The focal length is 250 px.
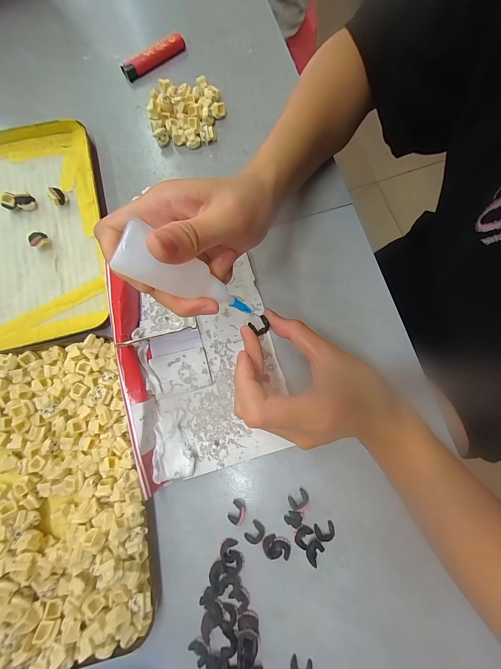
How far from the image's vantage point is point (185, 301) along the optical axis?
149 mm

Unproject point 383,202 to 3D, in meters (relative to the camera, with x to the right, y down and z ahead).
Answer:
(0.586, -0.579, 1.118)

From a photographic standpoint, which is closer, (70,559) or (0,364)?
(70,559)

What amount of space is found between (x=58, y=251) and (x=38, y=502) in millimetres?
228

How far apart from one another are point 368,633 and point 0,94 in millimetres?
643

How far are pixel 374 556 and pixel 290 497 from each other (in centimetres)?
7.9

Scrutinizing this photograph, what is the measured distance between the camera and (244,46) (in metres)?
0.302

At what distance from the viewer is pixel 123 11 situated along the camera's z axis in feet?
1.068

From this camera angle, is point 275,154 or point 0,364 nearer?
point 275,154

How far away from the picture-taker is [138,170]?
0.277 m

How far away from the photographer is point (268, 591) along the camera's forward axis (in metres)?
0.202

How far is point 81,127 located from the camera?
10.84 inches

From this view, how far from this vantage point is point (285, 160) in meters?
0.189

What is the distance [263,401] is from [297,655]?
0.215 m

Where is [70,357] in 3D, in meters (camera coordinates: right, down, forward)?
(-0.158, 0.020, 0.224)

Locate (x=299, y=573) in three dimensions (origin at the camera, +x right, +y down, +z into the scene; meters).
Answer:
(0.039, 0.191, 0.204)

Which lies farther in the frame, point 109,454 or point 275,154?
point 109,454

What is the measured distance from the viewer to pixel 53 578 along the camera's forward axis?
19.4 centimetres

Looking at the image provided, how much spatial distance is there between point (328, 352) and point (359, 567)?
0.583ft

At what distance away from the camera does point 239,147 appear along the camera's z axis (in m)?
0.279

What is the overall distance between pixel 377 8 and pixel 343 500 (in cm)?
43.1
